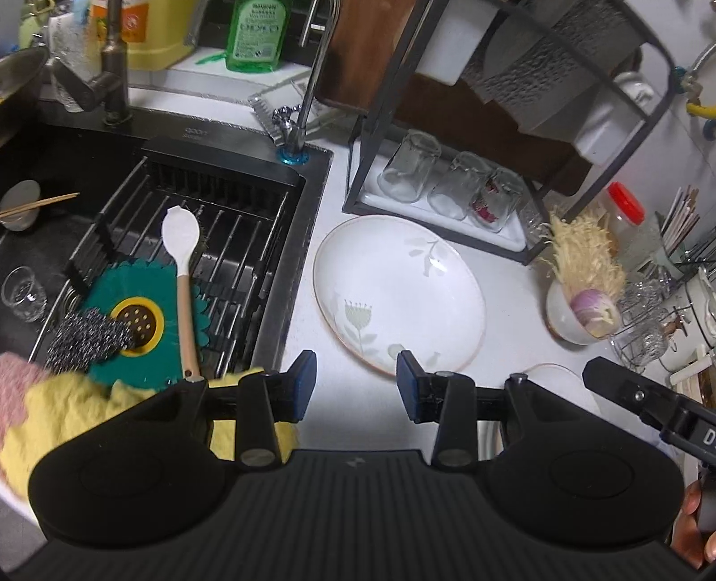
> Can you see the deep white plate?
Yes
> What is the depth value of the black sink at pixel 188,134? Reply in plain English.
The range from the camera to the black sink at pixel 188,134 is 0.402m.
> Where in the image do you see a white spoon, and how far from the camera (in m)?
181,242, 0.366m
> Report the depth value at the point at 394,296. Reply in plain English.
The camera sees the point at 394,296 at a depth of 0.358m.
